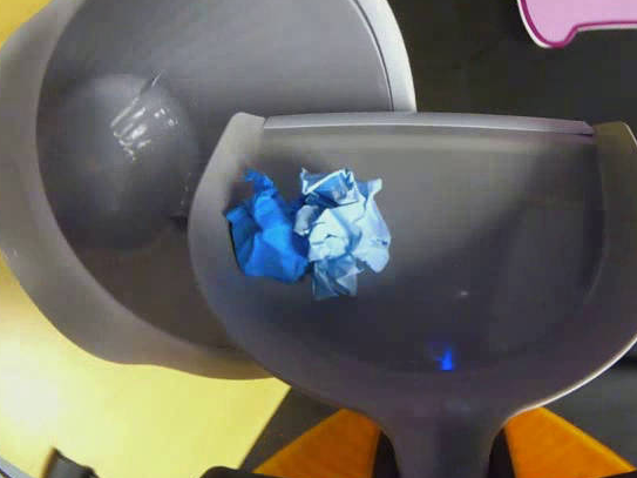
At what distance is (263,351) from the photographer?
0.454 feet

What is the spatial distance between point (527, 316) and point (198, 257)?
0.480ft

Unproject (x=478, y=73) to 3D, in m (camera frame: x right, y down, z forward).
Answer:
(0.153, -0.196, 0.327)

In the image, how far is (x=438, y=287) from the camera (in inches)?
6.62

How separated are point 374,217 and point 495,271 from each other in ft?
0.21

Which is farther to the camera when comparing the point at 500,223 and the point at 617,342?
the point at 500,223

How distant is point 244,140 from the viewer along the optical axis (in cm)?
19.3

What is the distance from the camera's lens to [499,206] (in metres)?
0.17

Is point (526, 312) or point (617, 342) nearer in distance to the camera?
point (617, 342)

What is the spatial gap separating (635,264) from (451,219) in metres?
0.09

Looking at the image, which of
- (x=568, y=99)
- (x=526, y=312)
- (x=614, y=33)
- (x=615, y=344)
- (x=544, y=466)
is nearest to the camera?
(x=544, y=466)

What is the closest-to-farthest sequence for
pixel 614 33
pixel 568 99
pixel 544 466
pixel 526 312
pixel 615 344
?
pixel 544 466 → pixel 615 344 → pixel 526 312 → pixel 614 33 → pixel 568 99

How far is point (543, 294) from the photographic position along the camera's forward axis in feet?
0.48

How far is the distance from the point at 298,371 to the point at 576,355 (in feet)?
0.36

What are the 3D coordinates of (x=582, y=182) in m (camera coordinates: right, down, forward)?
(0.130, -0.033, 0.152)

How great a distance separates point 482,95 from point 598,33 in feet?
0.48

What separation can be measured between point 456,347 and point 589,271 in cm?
7.5

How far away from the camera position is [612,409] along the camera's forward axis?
0.42 meters

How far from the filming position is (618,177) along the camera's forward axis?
5.50 inches

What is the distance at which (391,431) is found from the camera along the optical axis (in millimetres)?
108

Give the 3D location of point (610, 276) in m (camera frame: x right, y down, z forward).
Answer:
(0.128, 0.021, 0.130)

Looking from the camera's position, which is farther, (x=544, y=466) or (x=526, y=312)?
(x=526, y=312)

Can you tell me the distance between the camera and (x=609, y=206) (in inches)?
5.65
